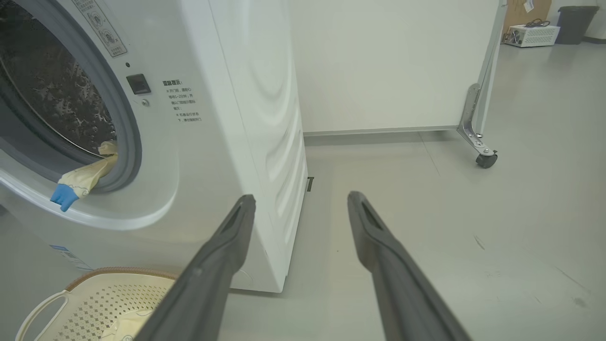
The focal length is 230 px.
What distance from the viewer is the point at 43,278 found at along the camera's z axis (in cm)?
62.4

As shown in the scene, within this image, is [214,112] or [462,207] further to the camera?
[462,207]

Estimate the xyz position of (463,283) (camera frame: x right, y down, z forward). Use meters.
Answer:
(0.340, 0.239, 0.493)

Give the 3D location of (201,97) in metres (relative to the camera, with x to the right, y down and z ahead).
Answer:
(-0.106, -0.076, 0.245)

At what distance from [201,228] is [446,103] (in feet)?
2.934

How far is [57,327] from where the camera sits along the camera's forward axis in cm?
40.3

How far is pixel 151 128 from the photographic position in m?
0.298

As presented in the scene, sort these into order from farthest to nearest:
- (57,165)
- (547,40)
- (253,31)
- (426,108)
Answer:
(547,40) > (426,108) > (57,165) > (253,31)

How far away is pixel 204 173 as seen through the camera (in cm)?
31.1

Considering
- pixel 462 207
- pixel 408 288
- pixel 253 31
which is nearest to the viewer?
pixel 408 288

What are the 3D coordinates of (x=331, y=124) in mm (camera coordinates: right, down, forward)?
(114, -182, 942)

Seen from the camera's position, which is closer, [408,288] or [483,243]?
[408,288]

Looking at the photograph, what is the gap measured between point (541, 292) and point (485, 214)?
0.217 metres

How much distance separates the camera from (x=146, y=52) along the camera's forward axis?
0.223 m

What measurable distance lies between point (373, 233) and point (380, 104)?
2.858 ft

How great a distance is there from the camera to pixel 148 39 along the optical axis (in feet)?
0.709

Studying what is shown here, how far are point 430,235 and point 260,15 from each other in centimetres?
61.1

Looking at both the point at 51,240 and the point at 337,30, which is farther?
the point at 337,30

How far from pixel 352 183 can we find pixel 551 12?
113.11 inches

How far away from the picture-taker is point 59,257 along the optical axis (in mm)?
680

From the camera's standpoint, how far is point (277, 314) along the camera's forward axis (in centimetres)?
48.9

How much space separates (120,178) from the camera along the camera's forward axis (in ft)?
1.204

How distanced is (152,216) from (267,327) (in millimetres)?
309
